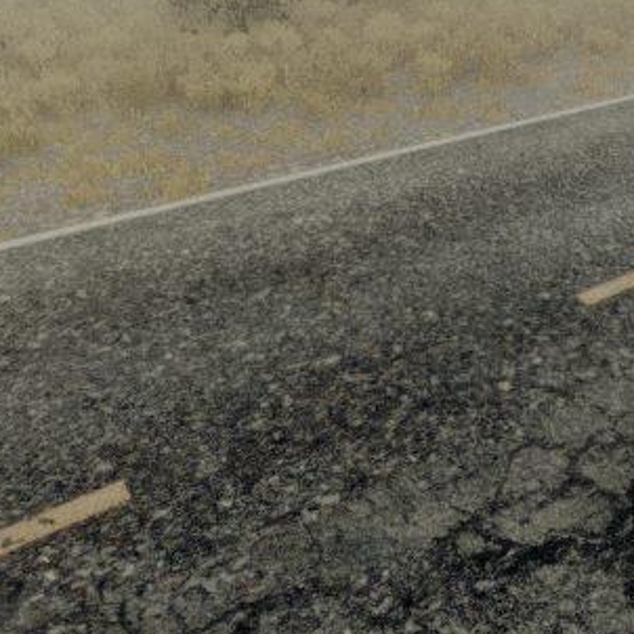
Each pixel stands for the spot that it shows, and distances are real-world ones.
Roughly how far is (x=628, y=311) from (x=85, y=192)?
5788 millimetres

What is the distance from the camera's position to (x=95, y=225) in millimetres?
7237

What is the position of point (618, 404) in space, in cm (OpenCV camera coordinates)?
(229, 67, 482)

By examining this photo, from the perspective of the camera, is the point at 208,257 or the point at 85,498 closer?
the point at 85,498

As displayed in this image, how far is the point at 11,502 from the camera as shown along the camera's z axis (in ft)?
14.0

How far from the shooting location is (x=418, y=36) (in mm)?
12003

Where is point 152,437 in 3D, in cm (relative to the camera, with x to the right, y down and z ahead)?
(-110, 85, 468)

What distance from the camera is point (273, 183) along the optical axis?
26.2 ft

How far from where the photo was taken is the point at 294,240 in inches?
269

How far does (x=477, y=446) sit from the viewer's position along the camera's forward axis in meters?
4.53

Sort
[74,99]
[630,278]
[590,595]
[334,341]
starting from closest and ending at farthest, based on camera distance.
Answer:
1. [590,595]
2. [334,341]
3. [630,278]
4. [74,99]

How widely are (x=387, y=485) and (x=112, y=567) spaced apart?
1.71 meters

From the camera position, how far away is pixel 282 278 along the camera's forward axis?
626cm

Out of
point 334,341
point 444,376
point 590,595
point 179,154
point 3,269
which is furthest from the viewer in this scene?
point 179,154

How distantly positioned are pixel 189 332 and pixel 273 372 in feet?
2.86

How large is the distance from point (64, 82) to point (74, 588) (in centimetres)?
789

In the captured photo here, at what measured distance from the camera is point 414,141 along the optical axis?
9.26m

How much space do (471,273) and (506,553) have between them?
302 centimetres

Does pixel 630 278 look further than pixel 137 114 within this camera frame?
No

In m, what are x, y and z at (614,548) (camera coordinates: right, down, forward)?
(1.84, 1.44, 3.86)

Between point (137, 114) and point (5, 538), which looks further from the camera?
point (137, 114)

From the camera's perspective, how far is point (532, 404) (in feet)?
15.9

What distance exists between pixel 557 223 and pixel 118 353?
4548mm
